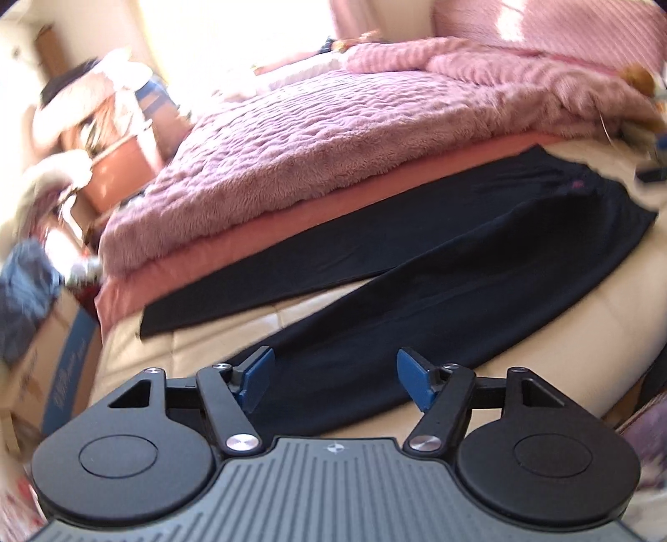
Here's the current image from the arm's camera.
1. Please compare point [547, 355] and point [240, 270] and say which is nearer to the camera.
Point [547, 355].
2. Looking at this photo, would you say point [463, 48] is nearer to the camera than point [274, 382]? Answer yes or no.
No.
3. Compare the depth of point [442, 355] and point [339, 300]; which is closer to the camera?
Point [442, 355].
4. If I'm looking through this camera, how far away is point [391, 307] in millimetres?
397 mm.
